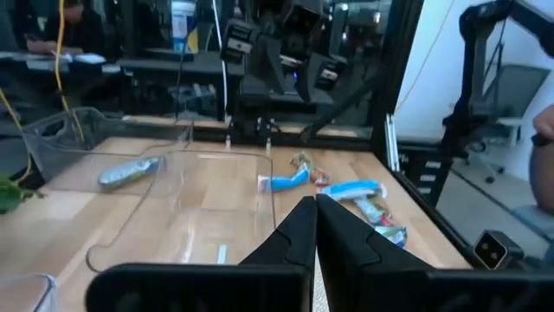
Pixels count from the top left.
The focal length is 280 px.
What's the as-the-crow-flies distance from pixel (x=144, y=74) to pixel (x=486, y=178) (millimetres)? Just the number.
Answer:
3142
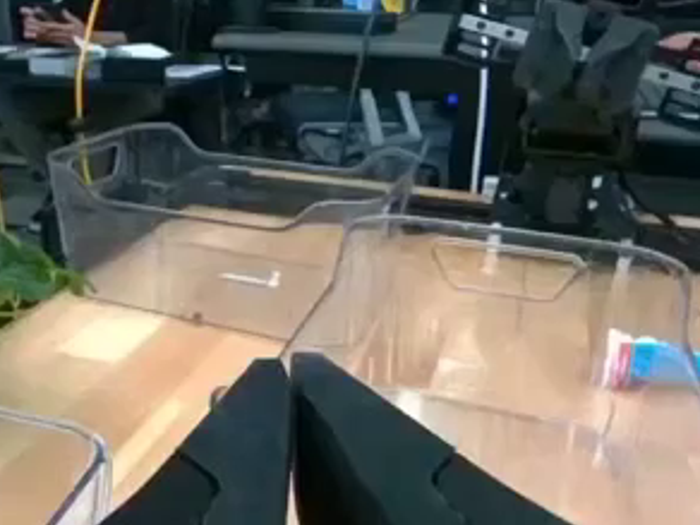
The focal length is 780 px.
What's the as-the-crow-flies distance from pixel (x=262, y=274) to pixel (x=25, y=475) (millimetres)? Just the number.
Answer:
217
